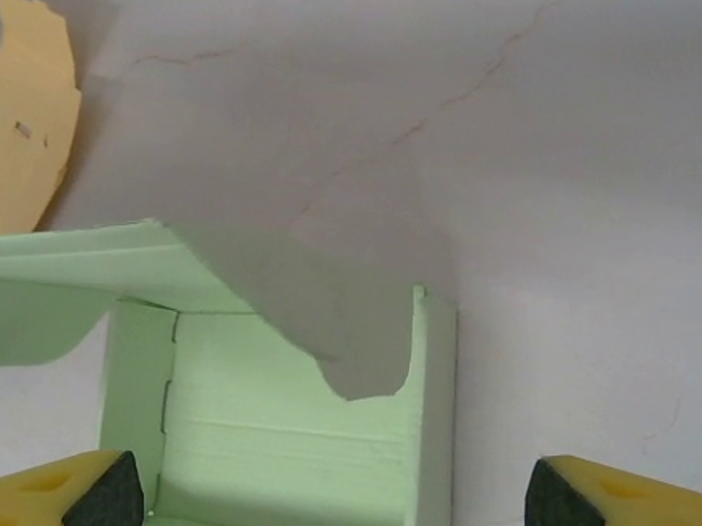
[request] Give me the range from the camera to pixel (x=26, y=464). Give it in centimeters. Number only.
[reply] 34.4
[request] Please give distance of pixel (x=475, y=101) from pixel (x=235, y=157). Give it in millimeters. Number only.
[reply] 126
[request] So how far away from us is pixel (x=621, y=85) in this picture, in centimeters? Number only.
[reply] 25.6
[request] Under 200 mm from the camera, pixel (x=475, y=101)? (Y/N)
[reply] N
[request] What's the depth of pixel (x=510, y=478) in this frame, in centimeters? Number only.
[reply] 24.3
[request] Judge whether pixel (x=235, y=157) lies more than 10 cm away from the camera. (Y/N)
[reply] Y
